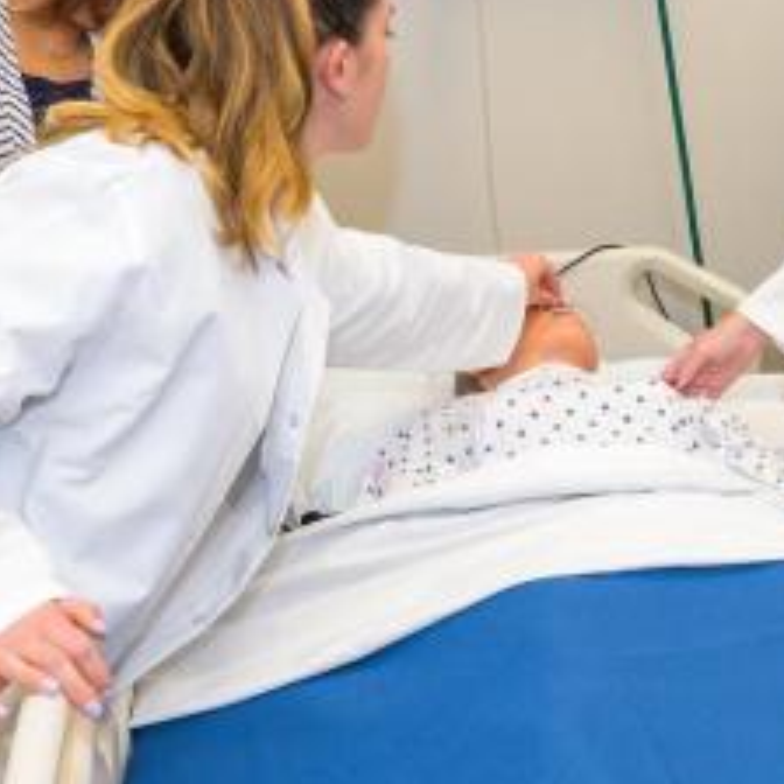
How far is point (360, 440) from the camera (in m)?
2.32
